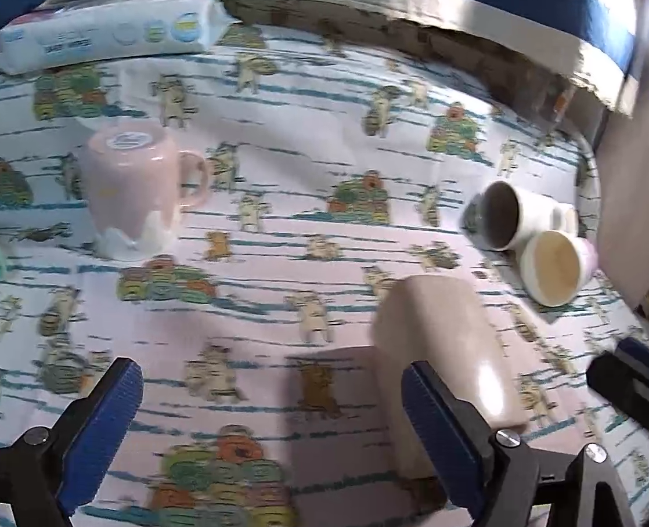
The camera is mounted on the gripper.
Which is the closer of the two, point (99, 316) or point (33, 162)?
point (99, 316)

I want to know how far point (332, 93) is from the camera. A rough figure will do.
31 centimeters

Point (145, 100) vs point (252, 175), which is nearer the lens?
point (145, 100)

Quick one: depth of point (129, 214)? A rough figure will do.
23 centimeters

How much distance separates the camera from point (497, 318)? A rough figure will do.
31 centimeters

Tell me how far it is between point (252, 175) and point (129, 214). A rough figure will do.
14 centimeters

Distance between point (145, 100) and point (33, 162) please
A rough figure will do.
13 centimeters

